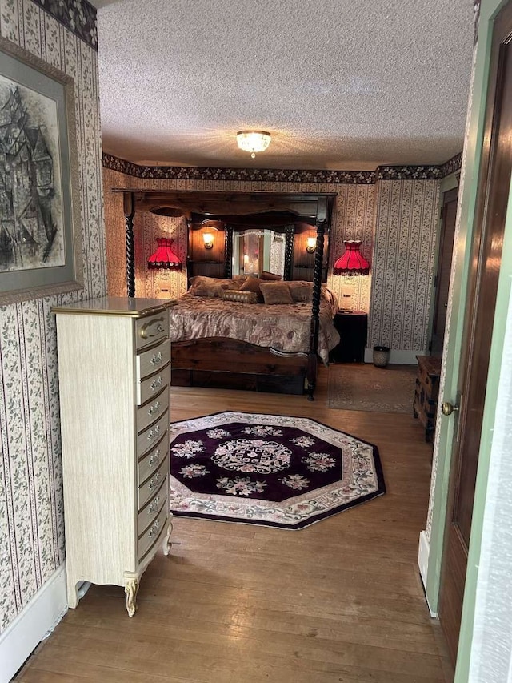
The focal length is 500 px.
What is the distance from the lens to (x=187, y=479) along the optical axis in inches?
127

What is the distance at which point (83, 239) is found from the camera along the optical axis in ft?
7.11

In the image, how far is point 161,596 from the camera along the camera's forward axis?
7.12 feet

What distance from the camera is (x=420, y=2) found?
2.03 m

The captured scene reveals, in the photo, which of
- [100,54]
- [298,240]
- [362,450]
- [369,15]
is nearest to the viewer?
[369,15]

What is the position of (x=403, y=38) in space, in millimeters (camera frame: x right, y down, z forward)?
(709, -1452, 2381)

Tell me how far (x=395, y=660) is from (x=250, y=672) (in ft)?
1.80

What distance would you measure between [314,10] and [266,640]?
260cm

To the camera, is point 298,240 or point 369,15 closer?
point 369,15

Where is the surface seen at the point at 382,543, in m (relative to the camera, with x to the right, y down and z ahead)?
(0.67, 1.06, 2.61)

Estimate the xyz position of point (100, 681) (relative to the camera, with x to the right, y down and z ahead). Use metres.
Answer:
(-0.54, 1.18, 1.73)

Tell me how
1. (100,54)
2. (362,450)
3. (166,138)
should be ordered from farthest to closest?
(166,138), (362,450), (100,54)

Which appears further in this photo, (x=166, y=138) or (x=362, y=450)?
(x=166, y=138)

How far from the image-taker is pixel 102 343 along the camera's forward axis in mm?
1877

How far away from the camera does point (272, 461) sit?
3.54 meters

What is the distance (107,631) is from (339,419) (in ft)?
9.30

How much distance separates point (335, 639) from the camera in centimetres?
195

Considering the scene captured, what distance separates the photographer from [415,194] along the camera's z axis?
6.29m

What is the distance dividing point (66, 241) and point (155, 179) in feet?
17.3

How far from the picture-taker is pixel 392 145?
4859 millimetres

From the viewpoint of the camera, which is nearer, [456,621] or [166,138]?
[456,621]

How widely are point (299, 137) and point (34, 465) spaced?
381cm

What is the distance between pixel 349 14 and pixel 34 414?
83.1 inches
